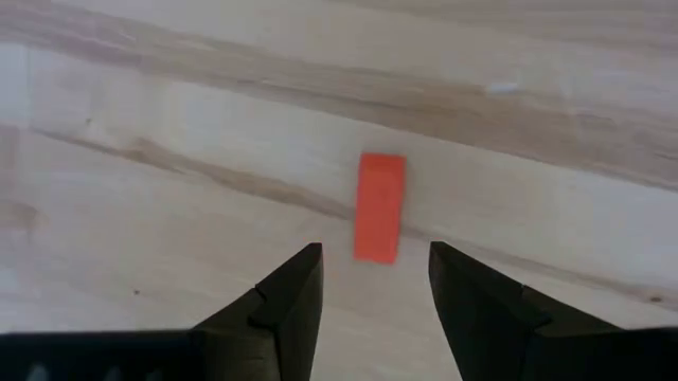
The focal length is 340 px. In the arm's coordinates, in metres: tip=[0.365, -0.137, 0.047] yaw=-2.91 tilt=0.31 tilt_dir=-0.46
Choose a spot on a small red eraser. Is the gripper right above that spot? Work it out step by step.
Small red eraser: at (378, 207)
Spot straight below the gripper: (390, 220)
Offset right in the picture ≈ -0.006 m
Offset up in the picture ≈ 0.005 m
Picture right, in the arm's axes = (cos(yaw), sin(yaw)) = (cos(-2.91), sin(-2.91)) = (-0.973, -0.230)
Picture up, in the arm's axes = (-sin(yaw), cos(yaw)) = (0.230, -0.973)
Move = offset right × picture right + offset up × picture up = -0.006 × (-0.973, -0.230) + 0.005 × (0.230, -0.973) = (0.007, -0.003) m
Goal = tip + move = (0.365, -0.137) + (0.007, -0.003) = (0.372, -0.140) m
Distance to move = √(0.007² + (-0.003)²) = 0.008 m
Lined up (within 0.02 m)? 0.008 < 0.02, so yes
